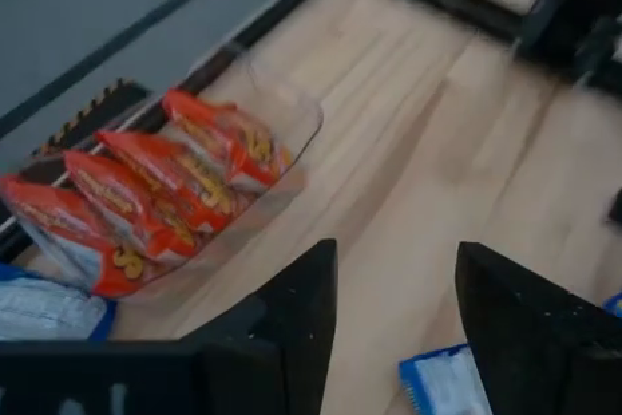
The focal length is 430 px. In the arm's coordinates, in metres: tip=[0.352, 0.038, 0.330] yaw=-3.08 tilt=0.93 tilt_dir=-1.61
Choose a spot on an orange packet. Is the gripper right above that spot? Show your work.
Orange packet: pixel (138, 212)
Spot straight below the gripper: (328, 411)
Gap right in the image ~ -0.165 m
Gap up in the image ~ 0.130 m
Image right, in the arm's axes = (cos(yaw), sin(yaw)) = (cos(-3.08), sin(-3.08)) = (-0.998, -0.062)
Image up, in the arm's axes = (-sin(yaw), cos(yaw)) = (0.062, -0.998)
Move = gap right * image right + gap up * image up = -0.165 * (-0.998, -0.062) + 0.130 * (0.062, -0.998) = (0.173, -0.120) m
Target = tip + move = (0.352, 0.038) + (0.173, -0.120) = (0.525, -0.082) m
Distance to move = sqrt(0.173**2 + (-0.120)**2) = 0.211 m
Lined up (within 0.02 m)? 0.211 >= 0.02, so no
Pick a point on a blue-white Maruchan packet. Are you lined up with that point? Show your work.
Blue-white Maruchan packet: pixel (438, 375)
Spot straight below the gripper: (328, 411)
Gap right in the image ~ 0.093 m
Gap up in the image ~ 0.024 m
Image right, in the arm's axes = (cos(yaw), sin(yaw)) = (cos(-3.08), sin(-3.08)) = (-0.998, -0.062)
Image up, in the arm's axes = (-sin(yaw), cos(yaw)) = (0.062, -0.998)
Move = gap right * image right + gap up * image up = 0.093 * (-0.998, -0.062) + 0.024 * (0.062, -0.998) = (-0.091, -0.030) m
Target = tip + move = (0.352, 0.038) + (-0.091, -0.030) = (0.261, 0.008) m
Distance to move = sqrt((-0.091)**2 + (-0.030)**2) = 0.096 m
Lined up (within 0.02 m)? 0.096 >= 0.02, so no
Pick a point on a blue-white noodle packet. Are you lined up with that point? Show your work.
Blue-white noodle packet: pixel (14, 305)
Spot straight below the gripper: (328, 411)
Gap right in the image ~ -0.274 m
Gap up in the image ~ 0.072 m
Image right, in the arm's axes = (cos(yaw), sin(yaw)) = (cos(-3.08), sin(-3.08)) = (-0.998, -0.062)
Image up, in the arm's axes = (-sin(yaw), cos(yaw)) = (0.062, -0.998)
Move = gap right * image right + gap up * image up = -0.274 * (-0.998, -0.062) + 0.072 * (0.062, -0.998) = (0.278, -0.055) m
Target = tip + move = (0.352, 0.038) + (0.278, -0.055) = (0.630, -0.017) m
Distance to move = sqrt(0.278**2 + (-0.055)**2) = 0.283 m
Lined up (within 0.02 m)? 0.283 >= 0.02, so no
